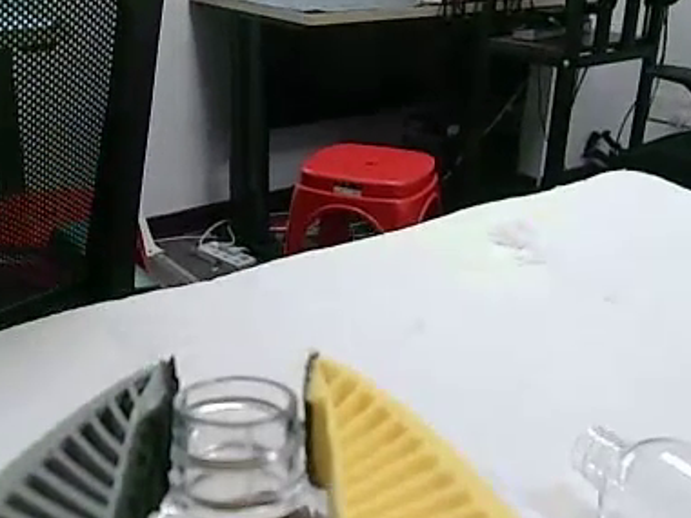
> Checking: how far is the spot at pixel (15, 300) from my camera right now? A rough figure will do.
22 in.
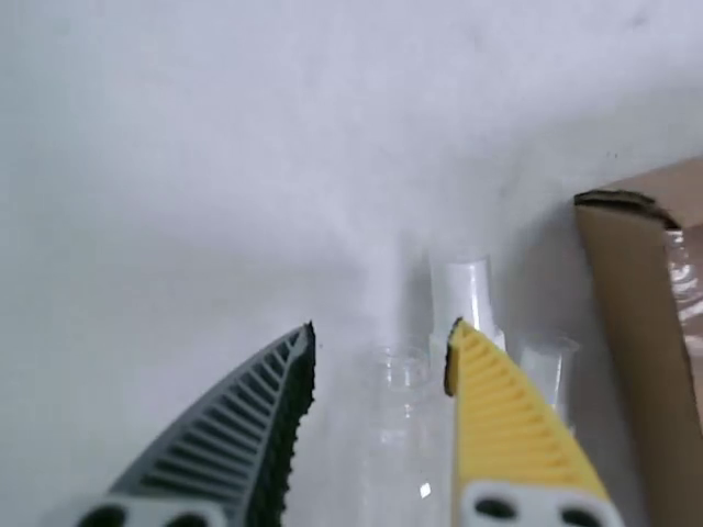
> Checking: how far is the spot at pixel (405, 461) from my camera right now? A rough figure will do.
7 in.
